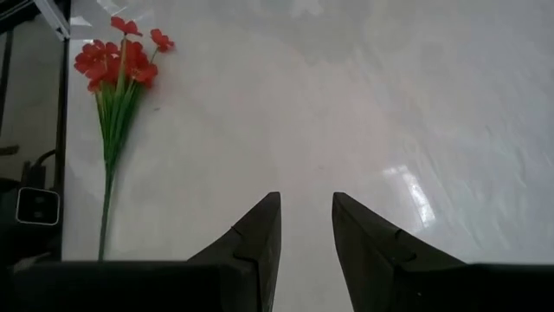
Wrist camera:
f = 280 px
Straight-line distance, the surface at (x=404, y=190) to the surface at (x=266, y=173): 0.13 m.
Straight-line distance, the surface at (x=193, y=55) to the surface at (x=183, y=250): 0.25 m.
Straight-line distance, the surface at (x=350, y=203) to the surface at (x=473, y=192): 0.20 m.
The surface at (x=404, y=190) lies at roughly 0.25 m from the camera.
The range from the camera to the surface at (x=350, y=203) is 0.09 m.
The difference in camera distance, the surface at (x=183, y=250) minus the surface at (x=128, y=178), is -0.05 m.
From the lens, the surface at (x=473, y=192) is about 0.23 m away.
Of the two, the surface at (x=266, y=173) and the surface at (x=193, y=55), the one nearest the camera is the surface at (x=266, y=173).
